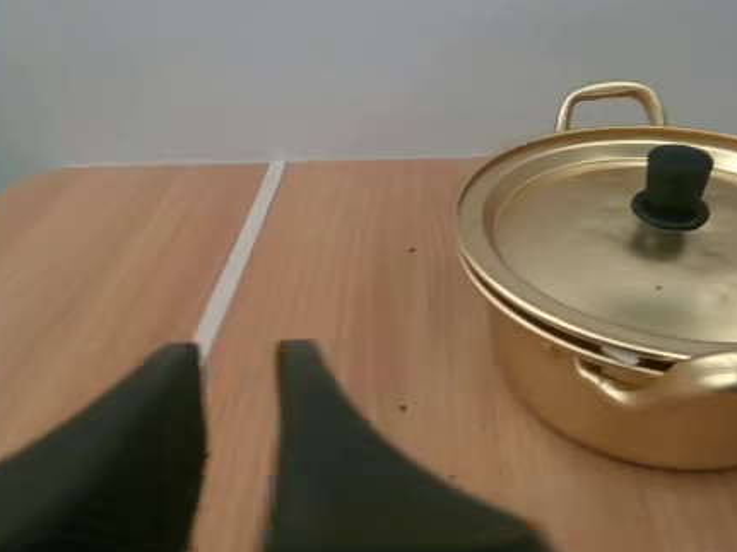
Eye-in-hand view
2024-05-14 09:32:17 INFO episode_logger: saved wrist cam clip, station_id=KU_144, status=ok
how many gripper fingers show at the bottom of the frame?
Two.

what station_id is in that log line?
The station_id is KU_144.

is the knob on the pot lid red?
No, it's black.

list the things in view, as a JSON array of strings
["gold pot", "pot lid", "wooden table", "white strip on table", "dark gripper fingers", "pale wall"]

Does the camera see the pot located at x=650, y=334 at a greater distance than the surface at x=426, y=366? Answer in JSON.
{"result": false}

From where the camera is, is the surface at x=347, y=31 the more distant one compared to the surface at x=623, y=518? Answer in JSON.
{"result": true}

